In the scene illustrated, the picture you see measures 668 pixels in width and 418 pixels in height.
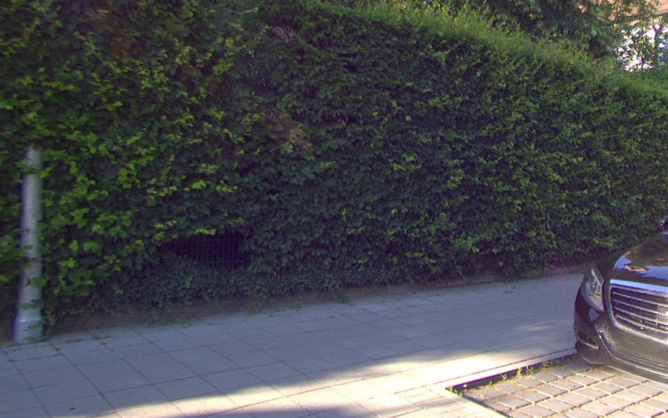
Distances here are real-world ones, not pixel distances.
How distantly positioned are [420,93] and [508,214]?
2142mm

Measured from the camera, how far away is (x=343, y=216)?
6.56 m

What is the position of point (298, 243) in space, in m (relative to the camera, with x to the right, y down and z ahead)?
(-0.33, 0.33, 6.40)

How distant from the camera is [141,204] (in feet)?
17.7

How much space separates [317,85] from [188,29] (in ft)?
4.32

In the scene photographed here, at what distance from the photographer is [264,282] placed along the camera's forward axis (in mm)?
6207

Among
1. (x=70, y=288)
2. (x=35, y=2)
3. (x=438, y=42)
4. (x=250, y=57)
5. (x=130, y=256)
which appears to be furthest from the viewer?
(x=438, y=42)

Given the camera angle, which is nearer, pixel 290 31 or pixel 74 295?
pixel 74 295

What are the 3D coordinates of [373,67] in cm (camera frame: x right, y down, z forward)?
(41, -138, 643)

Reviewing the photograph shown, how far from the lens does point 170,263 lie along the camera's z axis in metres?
5.83

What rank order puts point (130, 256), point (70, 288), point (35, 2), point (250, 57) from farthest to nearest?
point (250, 57), point (130, 256), point (70, 288), point (35, 2)

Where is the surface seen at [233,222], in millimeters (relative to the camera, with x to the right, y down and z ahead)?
(-874, 113, 5839)

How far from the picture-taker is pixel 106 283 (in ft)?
17.7

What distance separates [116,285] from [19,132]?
4.37 feet

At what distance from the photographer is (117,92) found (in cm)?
517

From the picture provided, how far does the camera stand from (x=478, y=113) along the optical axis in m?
7.18

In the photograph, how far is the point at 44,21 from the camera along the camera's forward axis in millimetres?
4889

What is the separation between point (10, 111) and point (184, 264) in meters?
1.83

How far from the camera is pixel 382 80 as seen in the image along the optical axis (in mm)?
6501

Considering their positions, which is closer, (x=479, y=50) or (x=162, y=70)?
(x=162, y=70)

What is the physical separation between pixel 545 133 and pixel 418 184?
2196mm

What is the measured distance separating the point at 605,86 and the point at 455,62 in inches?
125

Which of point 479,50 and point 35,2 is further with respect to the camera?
point 479,50
